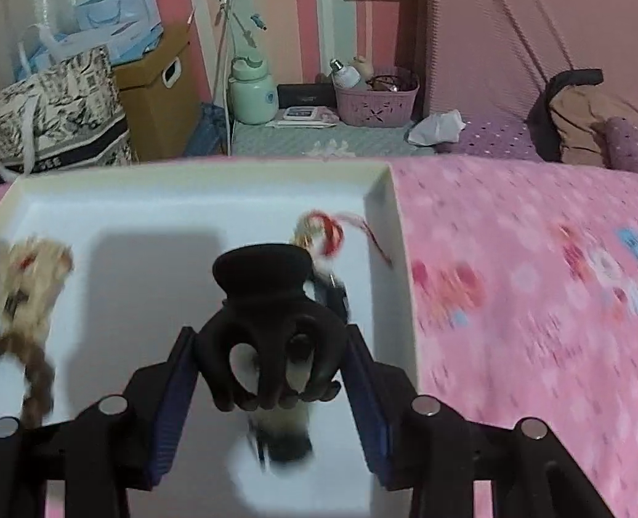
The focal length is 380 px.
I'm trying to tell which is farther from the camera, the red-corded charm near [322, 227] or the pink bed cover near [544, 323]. red-corded charm
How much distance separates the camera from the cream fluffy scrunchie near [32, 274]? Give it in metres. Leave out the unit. 0.213
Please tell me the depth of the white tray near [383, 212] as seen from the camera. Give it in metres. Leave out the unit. 0.261
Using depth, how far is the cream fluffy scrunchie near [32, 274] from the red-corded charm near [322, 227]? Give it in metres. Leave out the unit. 0.212
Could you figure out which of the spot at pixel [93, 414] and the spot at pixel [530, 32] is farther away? spot at pixel [530, 32]
